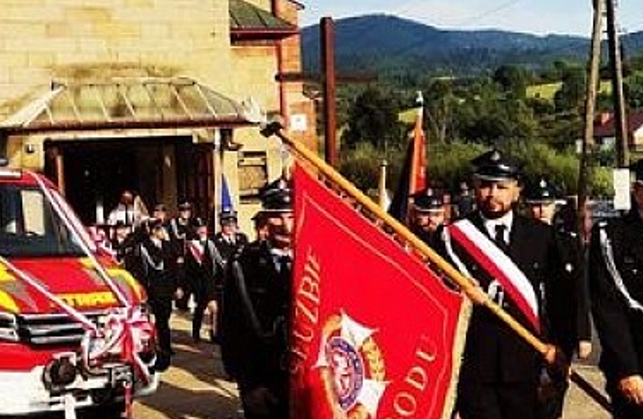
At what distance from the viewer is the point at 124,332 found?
873cm

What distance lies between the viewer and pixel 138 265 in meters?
14.4

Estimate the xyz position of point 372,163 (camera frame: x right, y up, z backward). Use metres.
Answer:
(2.84, 2.58, -61.79)

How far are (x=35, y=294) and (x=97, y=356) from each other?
703 millimetres

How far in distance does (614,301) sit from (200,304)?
1023 centimetres

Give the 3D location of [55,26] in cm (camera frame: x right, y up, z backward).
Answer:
(-515, 356, -2054)

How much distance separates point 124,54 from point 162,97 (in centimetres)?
137

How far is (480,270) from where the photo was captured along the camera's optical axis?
551cm

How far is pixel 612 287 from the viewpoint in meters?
5.31

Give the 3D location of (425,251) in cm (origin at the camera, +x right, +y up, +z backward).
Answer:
(44, -18, -463)

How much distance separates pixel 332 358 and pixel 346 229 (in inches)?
23.0

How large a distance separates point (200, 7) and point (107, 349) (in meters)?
14.3

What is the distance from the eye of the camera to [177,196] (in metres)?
22.1

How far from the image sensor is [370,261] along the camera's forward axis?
4.77 meters

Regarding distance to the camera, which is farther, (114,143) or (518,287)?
(114,143)

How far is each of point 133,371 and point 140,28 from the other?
1360 centimetres

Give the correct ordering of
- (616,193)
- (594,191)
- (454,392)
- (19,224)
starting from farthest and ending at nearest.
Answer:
(594,191)
(616,193)
(19,224)
(454,392)

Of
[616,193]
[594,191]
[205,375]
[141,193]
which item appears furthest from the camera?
[594,191]

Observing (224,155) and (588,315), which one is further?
(224,155)

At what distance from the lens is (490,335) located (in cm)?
540

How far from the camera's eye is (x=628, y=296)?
5.29 metres

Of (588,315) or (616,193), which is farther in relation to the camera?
(616,193)

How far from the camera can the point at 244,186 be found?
73.9 ft
